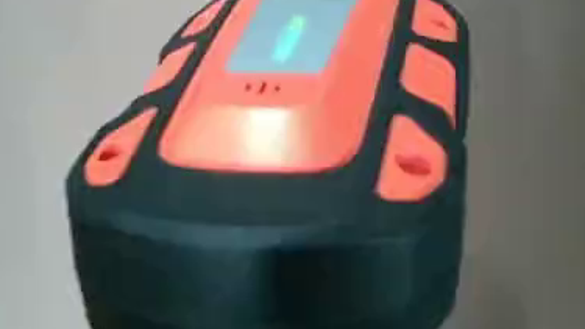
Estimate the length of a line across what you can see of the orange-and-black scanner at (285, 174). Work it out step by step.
Physical span ≈ 5.9 cm
Endpoints: (72, 169), (465, 180)
Span in the image = sqrt((465 - 72)^2 + (180 - 169)^2) = 393 px
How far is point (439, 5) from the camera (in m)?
0.132
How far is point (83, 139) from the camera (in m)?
0.314
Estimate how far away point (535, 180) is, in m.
0.303
